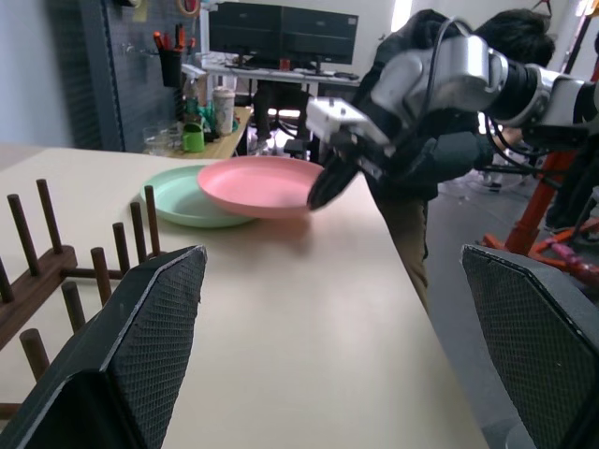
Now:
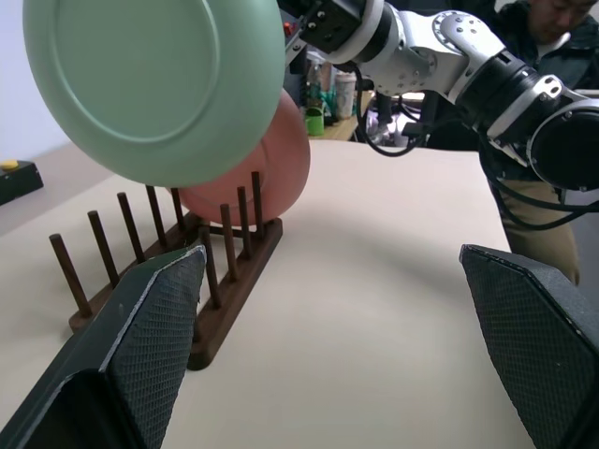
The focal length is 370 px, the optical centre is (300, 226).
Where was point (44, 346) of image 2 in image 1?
out of view
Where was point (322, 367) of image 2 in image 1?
[233, 427]
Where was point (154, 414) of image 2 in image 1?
on the gripper
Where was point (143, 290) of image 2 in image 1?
on the gripper
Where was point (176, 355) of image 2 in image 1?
on the gripper
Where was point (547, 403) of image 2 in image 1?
on the gripper
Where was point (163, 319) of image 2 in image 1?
on the gripper
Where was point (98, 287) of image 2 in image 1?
out of view
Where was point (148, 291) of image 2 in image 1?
on the gripper
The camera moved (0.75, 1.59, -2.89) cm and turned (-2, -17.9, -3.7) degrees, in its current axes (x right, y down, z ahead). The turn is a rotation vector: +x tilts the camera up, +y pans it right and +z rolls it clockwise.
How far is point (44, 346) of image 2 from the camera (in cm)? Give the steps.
In image 1: out of view, so can't triangulate
Estimated depth ≈ 28.4 cm
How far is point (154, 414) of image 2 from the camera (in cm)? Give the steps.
In image 1: it moves with the camera, so can't triangulate
Estimated depth ≈ 6.8 cm
